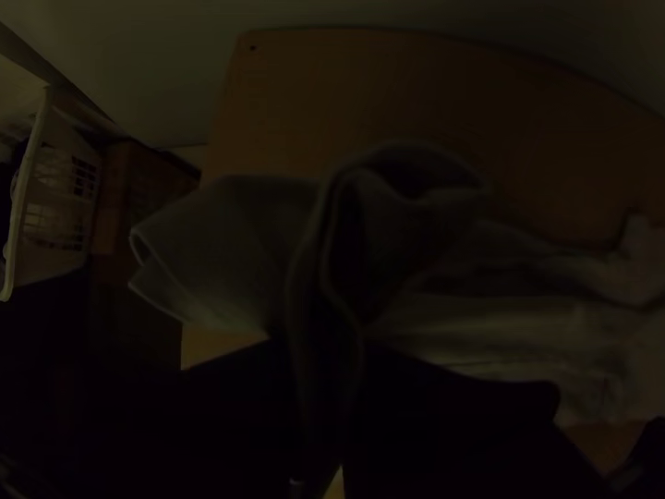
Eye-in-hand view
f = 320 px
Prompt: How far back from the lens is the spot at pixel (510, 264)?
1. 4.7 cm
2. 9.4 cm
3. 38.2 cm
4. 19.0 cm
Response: 4

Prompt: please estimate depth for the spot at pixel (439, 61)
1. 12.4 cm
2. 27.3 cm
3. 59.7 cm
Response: 2

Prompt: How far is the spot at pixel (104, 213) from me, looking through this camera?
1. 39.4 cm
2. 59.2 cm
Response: 2

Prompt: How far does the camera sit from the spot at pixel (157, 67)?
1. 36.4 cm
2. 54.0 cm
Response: 1

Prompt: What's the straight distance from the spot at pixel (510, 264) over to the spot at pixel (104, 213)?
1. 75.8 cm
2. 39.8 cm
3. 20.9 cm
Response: 1

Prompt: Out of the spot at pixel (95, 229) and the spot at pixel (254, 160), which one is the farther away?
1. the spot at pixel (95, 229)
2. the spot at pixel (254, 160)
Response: 1

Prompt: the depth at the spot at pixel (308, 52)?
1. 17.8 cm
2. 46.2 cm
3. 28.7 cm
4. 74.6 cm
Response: 3

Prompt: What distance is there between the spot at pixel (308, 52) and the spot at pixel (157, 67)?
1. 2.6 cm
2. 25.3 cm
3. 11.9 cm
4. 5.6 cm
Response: 2

